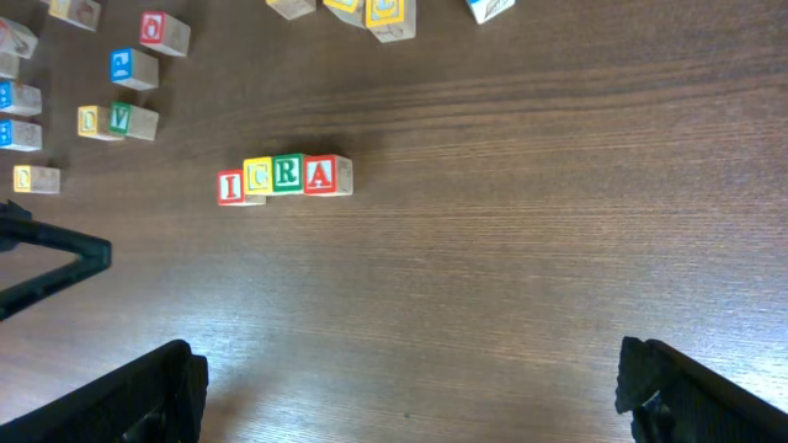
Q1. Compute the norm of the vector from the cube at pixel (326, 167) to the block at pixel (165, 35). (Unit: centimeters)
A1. They're about 22.8 centimeters apart.

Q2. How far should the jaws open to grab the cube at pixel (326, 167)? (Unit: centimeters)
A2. About 3.8 centimeters, judging by the image.

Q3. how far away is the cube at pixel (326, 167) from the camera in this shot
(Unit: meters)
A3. I'd say 0.315 meters.

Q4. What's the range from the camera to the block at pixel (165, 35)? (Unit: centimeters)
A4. 38.4 centimeters.

